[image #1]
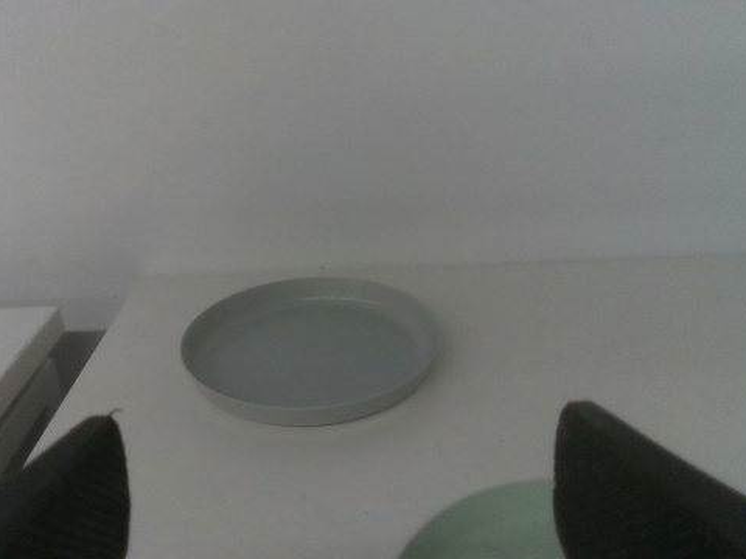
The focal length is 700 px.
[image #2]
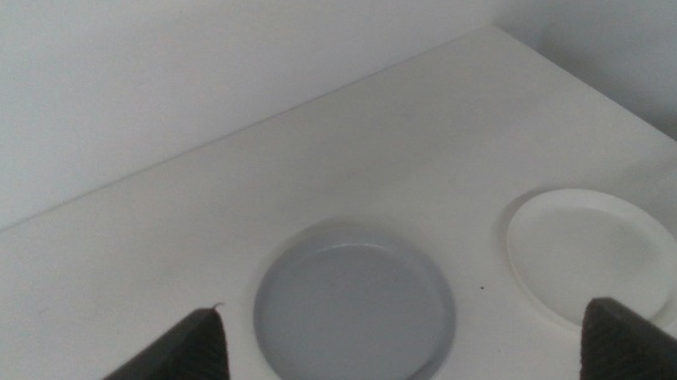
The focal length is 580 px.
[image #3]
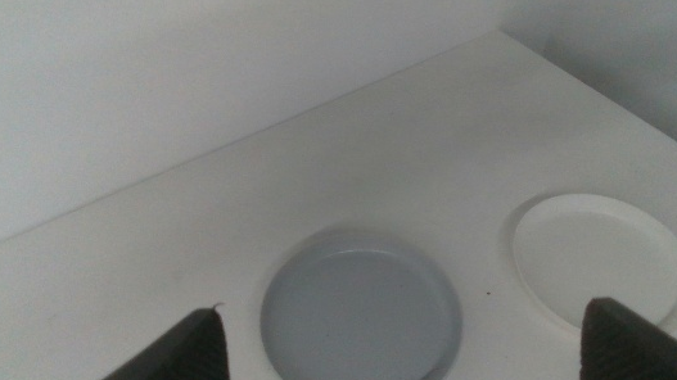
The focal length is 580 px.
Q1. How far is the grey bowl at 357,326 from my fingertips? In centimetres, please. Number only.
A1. 44.2

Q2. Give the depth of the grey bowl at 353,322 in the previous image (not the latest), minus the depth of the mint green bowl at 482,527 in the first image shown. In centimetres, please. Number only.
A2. 19.2

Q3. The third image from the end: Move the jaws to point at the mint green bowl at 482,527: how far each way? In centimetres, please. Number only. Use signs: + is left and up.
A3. [-7.8, -17.8]

